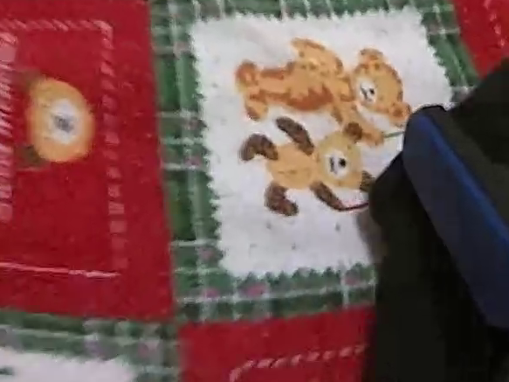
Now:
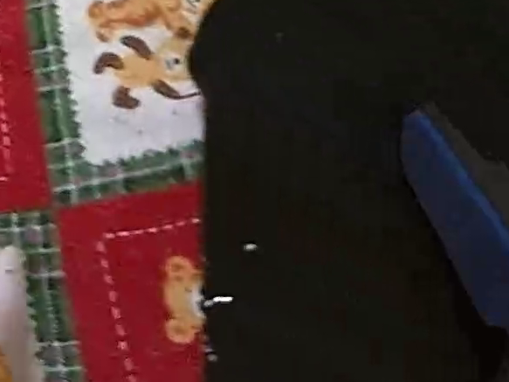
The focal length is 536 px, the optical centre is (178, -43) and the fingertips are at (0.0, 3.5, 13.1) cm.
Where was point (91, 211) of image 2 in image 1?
[226, 332]
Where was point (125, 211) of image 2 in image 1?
[268, 338]
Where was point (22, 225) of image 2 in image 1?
[134, 336]
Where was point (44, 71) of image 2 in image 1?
[175, 143]
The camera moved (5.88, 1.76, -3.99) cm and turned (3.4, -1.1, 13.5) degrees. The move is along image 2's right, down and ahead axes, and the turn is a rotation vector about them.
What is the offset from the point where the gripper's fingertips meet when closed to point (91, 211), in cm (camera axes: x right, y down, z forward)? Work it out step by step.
In image 1: (226, 332)
Lens distortion: too large to triangulate
Estimated depth ≈ 13.8 cm
Right of the camera ≈ -2.5 cm
Down from the camera ≈ 7.1 cm
From the fingertips = (right, down, depth) - fingertips = (-2.5, 7.1, 13.8) - (0.0, 3.5, 13.1) = (-2.5, 3.6, 0.7) cm
Between the fingers? no
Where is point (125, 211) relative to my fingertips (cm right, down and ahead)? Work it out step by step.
In image 1: (268, 338)
Lens distortion: too large to triangulate
Estimated depth ≈ 13.6 cm
Right of the camera ≈ -1.5 cm
Down from the camera ≈ 7.0 cm
From the fingertips = (right, down, depth) - fingertips = (-1.5, 7.0, 13.6) - (0.0, 3.5, 13.1) = (-1.5, 3.5, 0.5) cm
Between the fingers? no
